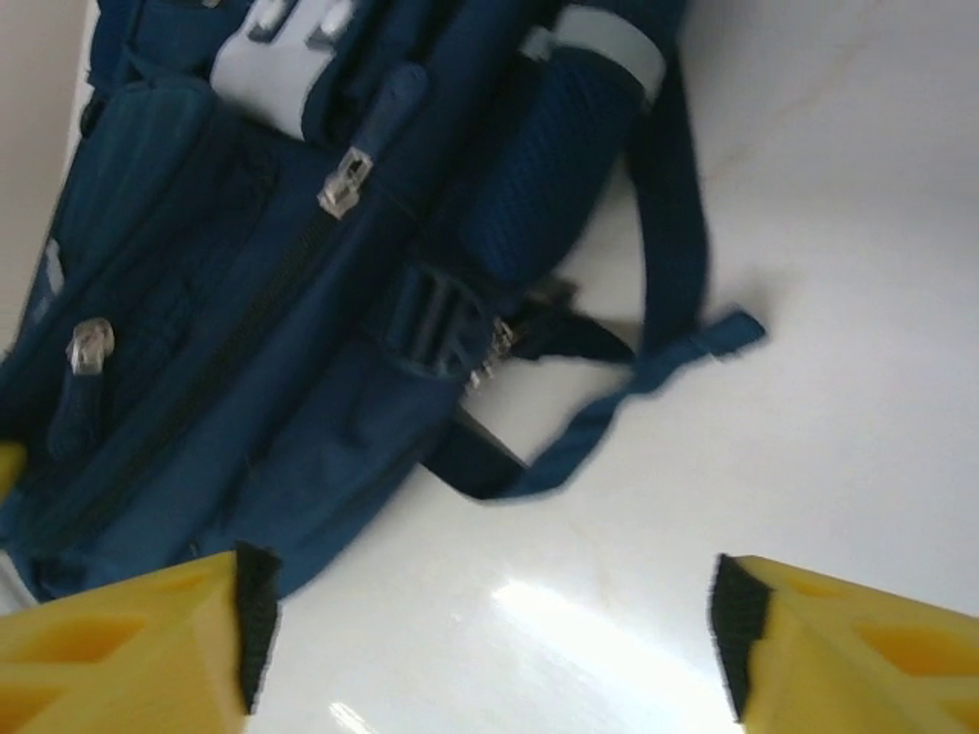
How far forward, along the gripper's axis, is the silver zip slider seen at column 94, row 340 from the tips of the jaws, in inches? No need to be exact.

4 in ahead.

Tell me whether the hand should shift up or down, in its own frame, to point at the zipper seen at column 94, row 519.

In the end effector's frame, pointing straight at the zipper seen at column 94, row 519 requires the gripper to move down.

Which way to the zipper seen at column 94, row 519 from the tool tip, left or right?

left

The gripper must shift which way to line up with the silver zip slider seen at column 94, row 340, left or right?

For the silver zip slider seen at column 94, row 340, it's left.

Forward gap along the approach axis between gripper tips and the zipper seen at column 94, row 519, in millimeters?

Estimated 79 mm.

